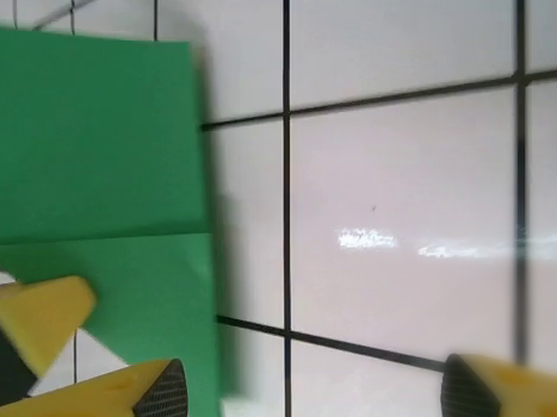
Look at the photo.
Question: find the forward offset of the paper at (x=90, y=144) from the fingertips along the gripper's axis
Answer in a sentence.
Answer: For the fingertips to be even with the paper at (x=90, y=144), the arm must advance 0.144 m.

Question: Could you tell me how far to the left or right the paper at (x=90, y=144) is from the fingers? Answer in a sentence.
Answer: The off-center distance of the paper at (x=90, y=144) from the gripper centerline is 0.103 m to the left.

